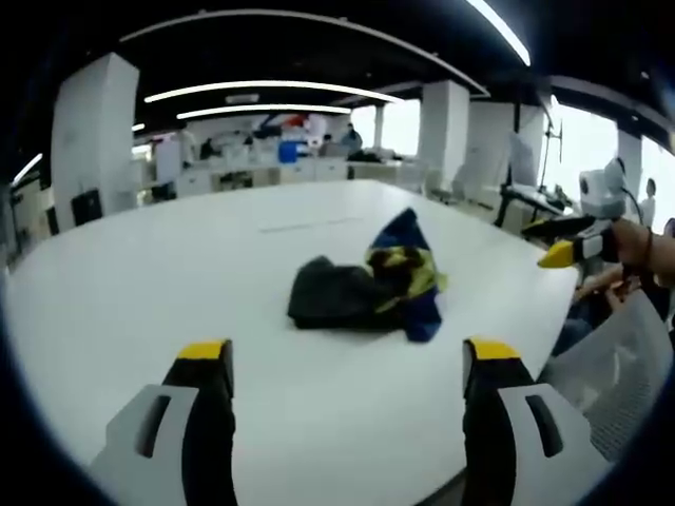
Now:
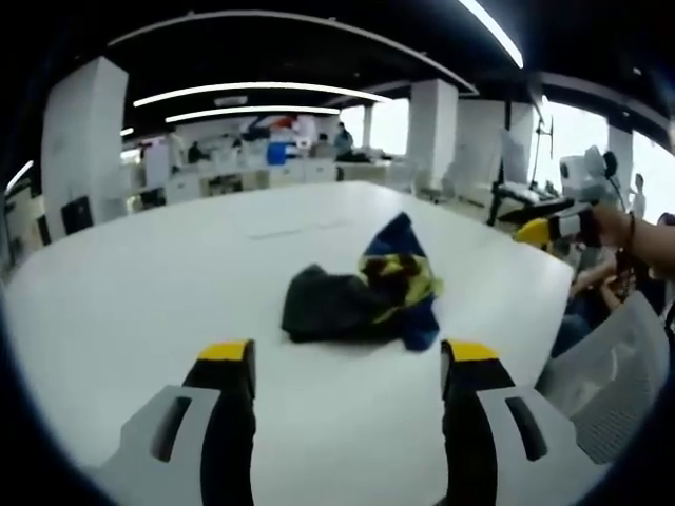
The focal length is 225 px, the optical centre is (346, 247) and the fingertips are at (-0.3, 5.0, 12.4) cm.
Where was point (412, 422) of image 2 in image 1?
[412, 412]
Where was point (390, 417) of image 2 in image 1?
[390, 406]
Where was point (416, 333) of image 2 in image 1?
[418, 324]
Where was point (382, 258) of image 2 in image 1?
[387, 250]
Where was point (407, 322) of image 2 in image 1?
[410, 312]
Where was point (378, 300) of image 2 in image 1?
[381, 290]
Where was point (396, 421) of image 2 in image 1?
[395, 409]
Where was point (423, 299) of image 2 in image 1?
[426, 291]
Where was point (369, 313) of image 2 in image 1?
[373, 302]
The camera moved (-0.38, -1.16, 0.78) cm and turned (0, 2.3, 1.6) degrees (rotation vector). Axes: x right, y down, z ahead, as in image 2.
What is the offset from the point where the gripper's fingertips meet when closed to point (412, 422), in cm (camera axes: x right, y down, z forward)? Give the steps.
In image 1: (412, 412)
Lens distortion: too large to triangulate
Depth: about 15.2 cm
Right of the camera: about 6.1 cm
Down from the camera: about 16.0 cm
Offset = (right, down, depth) - fingertips = (6.1, 16.0, 15.2) - (-0.3, 5.0, 12.4) = (6.4, 11.0, 2.8) cm
Between the fingers? no
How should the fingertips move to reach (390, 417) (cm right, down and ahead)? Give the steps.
In image 1: (390, 406)
Lens distortion: too large to triangulate
Depth: about 15.9 cm
Right of the camera: about 4.1 cm
Down from the camera: about 15.7 cm
Offset = (right, down, depth) - fingertips = (4.1, 15.7, 15.9) - (-0.3, 5.0, 12.4) = (4.4, 10.7, 3.5) cm
Between the fingers? no
